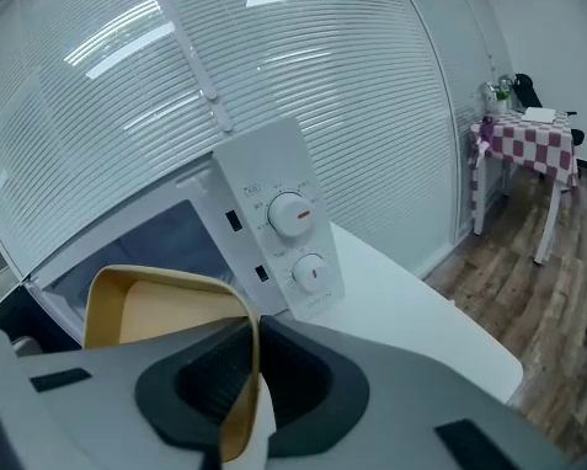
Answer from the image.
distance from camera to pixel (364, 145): 61 cm.
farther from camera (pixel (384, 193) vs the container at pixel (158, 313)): Pixel (384, 193).
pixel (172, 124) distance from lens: 39 cm.
